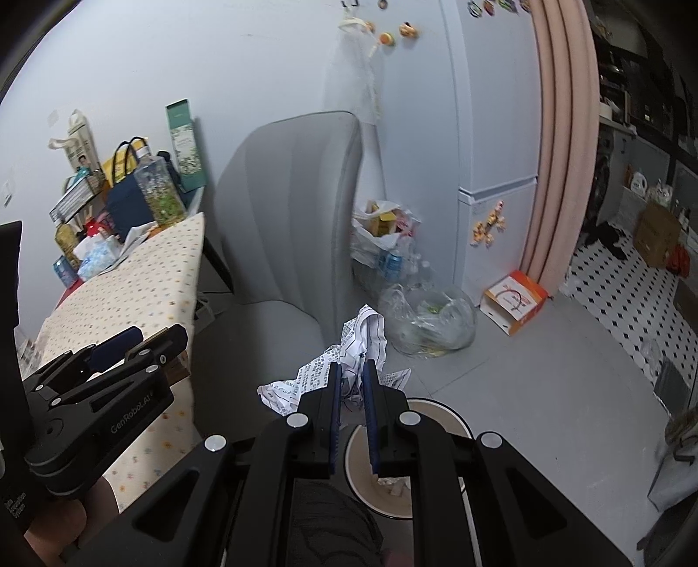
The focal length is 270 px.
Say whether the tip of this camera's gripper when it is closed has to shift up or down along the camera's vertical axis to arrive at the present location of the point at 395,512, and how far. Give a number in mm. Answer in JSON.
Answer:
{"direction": "down", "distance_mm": 359}

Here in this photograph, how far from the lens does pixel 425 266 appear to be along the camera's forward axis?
108.9 centimetres

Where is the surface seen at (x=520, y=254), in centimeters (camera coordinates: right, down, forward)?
(79.9, -20.7, 105.3)

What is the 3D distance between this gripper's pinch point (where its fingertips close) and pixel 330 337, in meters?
0.363

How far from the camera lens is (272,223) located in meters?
0.595

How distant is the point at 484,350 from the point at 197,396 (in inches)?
39.71

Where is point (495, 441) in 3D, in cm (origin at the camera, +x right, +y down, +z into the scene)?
(4.2, 4.1, 6.1)

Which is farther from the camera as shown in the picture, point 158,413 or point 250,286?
point 250,286

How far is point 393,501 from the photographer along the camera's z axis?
1.724ft

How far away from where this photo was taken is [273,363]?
23.02 inches

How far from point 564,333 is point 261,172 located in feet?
4.353

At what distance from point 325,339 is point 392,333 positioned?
0.511 metres

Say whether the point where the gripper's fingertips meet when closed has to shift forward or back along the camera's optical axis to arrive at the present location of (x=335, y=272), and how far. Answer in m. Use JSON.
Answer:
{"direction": "forward", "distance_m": 0.263}

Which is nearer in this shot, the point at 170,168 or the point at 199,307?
the point at 170,168

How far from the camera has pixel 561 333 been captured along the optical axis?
93.1 cm

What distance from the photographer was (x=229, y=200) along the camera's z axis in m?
0.597

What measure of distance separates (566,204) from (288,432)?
1.152m

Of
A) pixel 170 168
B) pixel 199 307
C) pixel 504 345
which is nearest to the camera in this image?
pixel 170 168

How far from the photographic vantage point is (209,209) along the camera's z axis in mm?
954

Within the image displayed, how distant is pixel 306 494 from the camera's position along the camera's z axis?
33.5 centimetres

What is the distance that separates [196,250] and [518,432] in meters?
1.077

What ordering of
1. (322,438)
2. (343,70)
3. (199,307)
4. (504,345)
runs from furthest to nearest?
(199,307), (504,345), (343,70), (322,438)

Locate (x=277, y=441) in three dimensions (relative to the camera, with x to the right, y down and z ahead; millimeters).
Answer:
(-20, 39, 65)

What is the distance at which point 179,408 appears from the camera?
0.748ft

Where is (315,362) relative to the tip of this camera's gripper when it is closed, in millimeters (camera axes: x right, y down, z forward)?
(-22, 2, 33)

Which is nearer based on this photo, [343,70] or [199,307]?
[343,70]

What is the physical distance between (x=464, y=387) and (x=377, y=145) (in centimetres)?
106.0
